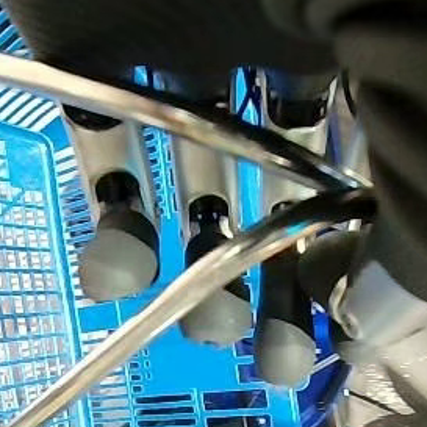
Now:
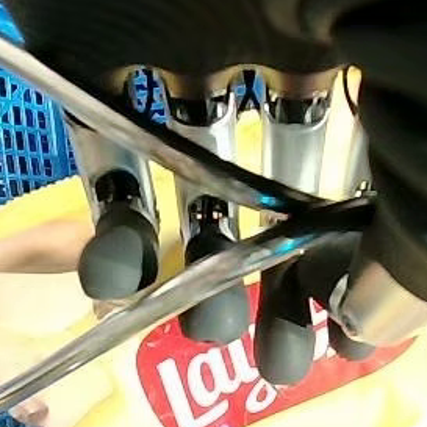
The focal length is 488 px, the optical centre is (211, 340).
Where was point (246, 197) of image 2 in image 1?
moved
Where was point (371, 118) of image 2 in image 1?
on the gripper
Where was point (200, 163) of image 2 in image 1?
moved
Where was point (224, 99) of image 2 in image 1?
on the gripper
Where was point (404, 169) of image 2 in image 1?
on the gripper
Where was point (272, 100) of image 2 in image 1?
on the gripper
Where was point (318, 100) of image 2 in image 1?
on the gripper
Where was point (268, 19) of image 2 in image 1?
on the gripper
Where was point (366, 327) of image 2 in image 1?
on the gripper
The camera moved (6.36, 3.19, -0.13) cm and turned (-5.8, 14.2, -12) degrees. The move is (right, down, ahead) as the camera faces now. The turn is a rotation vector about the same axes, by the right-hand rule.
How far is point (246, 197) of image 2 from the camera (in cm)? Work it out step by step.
In image 1: it moved, so can't triangulate
Depth by eye ≈ 9.5 cm
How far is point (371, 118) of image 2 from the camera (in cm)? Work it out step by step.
In image 1: it moves with the camera, so can't triangulate
Depth by eye ≈ 6.2 cm
